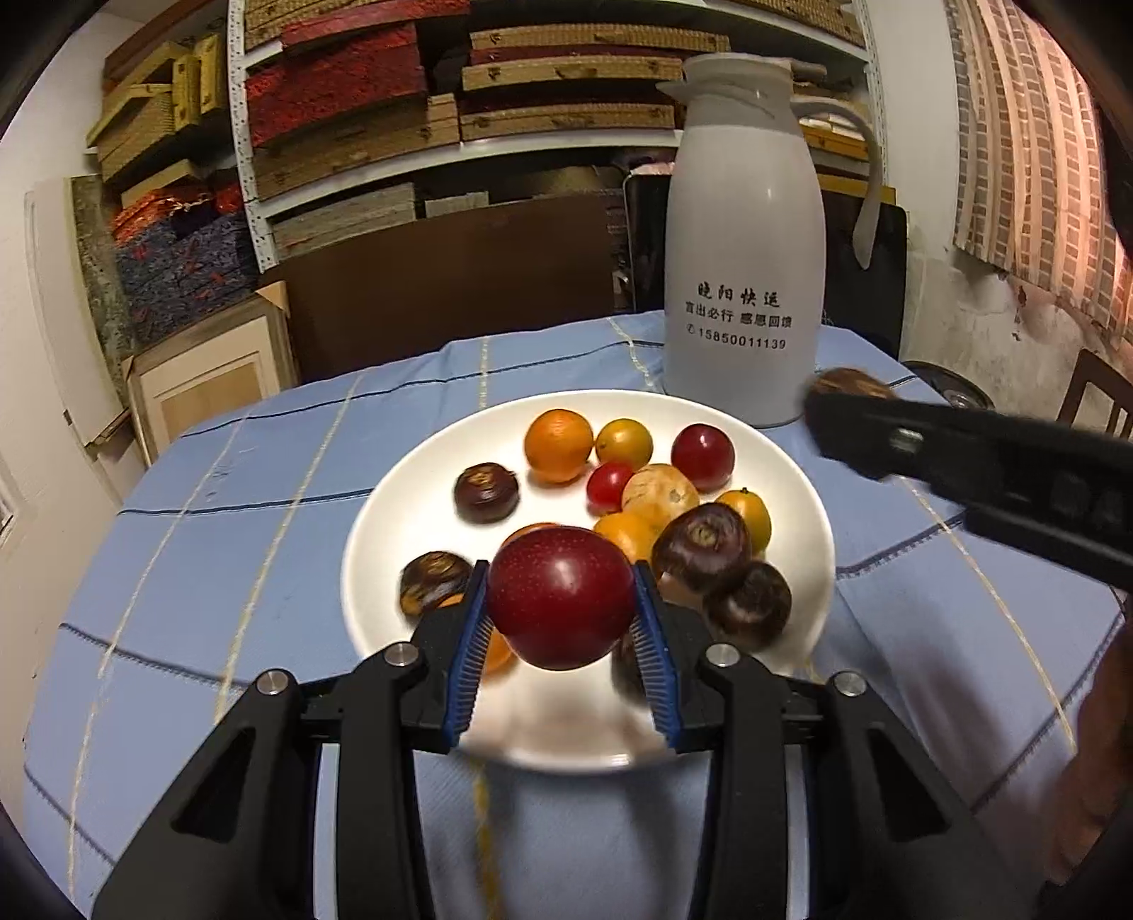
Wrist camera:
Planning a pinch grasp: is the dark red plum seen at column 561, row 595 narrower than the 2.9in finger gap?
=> Yes
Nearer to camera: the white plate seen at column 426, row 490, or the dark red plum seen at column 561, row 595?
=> Going with the dark red plum.
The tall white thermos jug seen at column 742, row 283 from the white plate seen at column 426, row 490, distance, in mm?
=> That's roughly 257mm.
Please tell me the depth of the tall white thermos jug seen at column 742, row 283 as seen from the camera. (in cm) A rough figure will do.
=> Approximately 27cm.
